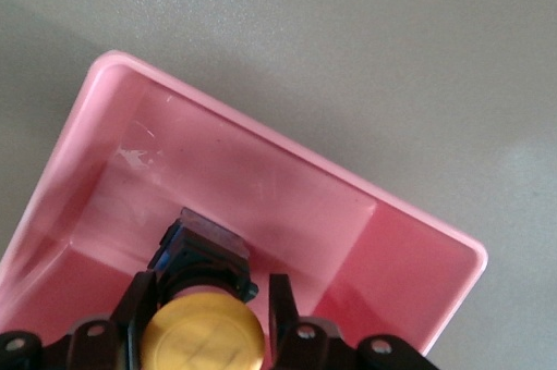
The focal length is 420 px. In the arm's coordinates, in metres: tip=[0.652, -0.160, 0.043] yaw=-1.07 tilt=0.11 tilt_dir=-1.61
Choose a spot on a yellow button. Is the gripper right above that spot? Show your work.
Yellow button: pixel (202, 347)
Where the gripper would land: (214, 298)
Error right in the image ≈ -0.006 m
Error up in the image ≈ 0.004 m
Image right, in the arm's axes = (cos(yaw), sin(yaw)) = (cos(-1.07), sin(-1.07)) = (0.480, -0.877)
Image up, in the arm's axes = (-sin(yaw), cos(yaw)) = (0.877, 0.480)
Move = error right · image right + error up · image up = -0.006 · (0.480, -0.877) + 0.004 · (0.877, 0.480) = (0.001, 0.007) m
Goal = tip + move = (0.652, -0.160) + (0.001, 0.007) = (0.653, -0.153) m
Distance to move = √(0.001² + 0.007²) = 0.007 m
Lined up (within 0.02 m)? 0.007 < 0.02, so yes
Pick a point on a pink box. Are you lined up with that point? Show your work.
Pink box: pixel (148, 148)
Where the gripper would land: (214, 298)
Error right in the image ≈ -0.028 m
Error up in the image ≈ 0.053 m
Image right, in the arm's axes = (cos(yaw), sin(yaw)) = (cos(-1.07), sin(-1.07)) = (0.480, -0.877)
Image up, in the arm's axes = (-sin(yaw), cos(yaw)) = (0.877, 0.480)
Move = error right · image right + error up · image up = -0.028 · (0.480, -0.877) + 0.053 · (0.877, 0.480) = (0.033, 0.050) m
Goal = tip + move = (0.652, -0.160) + (0.033, 0.050) = (0.685, -0.110) m
Distance to move = √(0.033² + 0.050²) = 0.060 m
Lined up (within 0.02 m)? 0.060 ≥ 0.02, so no
